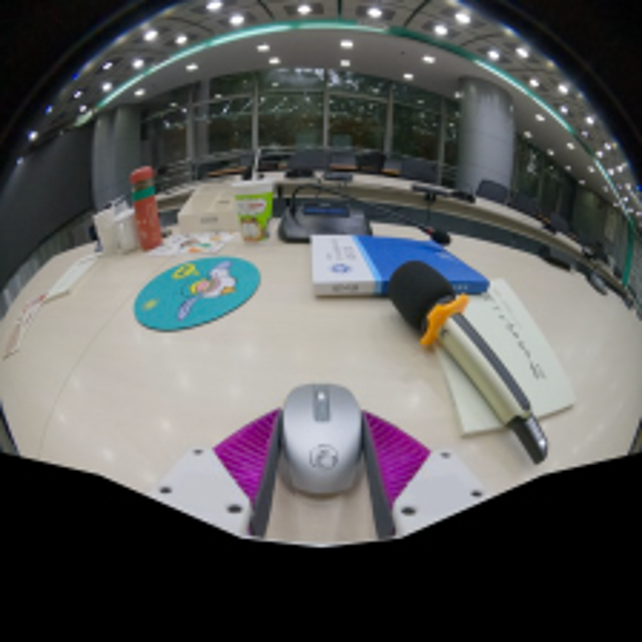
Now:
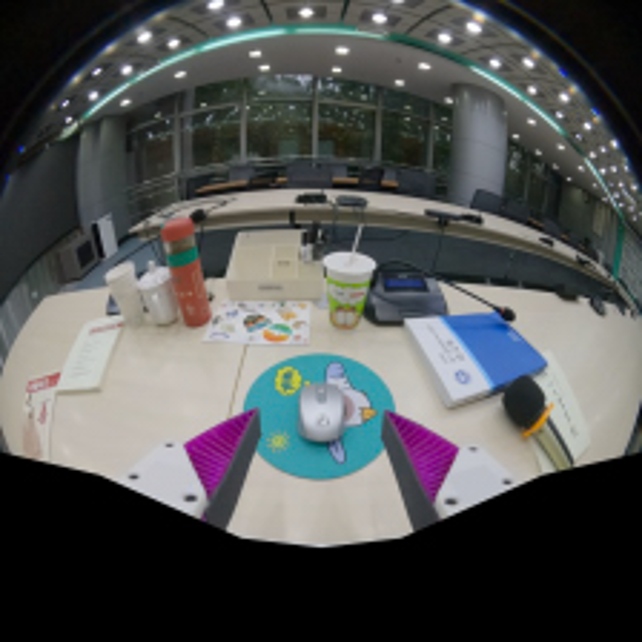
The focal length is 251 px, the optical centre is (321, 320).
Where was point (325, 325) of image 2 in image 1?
[238, 242]
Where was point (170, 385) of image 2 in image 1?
[111, 281]
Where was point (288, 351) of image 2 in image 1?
[198, 256]
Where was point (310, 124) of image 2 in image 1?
[322, 116]
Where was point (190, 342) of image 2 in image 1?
[138, 257]
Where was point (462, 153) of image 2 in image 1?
[469, 145]
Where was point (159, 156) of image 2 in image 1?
[175, 144]
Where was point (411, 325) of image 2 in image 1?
[315, 238]
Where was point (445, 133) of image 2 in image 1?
[457, 128]
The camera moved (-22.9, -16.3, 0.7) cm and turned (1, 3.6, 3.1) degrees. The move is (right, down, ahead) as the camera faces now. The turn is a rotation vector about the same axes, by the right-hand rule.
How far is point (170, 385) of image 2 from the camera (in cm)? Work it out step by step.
In image 1: (111, 281)
Lens distortion: too large to triangulate
Depth by eye ≈ 35.9 cm
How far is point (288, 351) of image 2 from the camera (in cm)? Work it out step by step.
In image 1: (198, 256)
Lens distortion: too large to triangulate
Depth by eye ≈ 44.0 cm
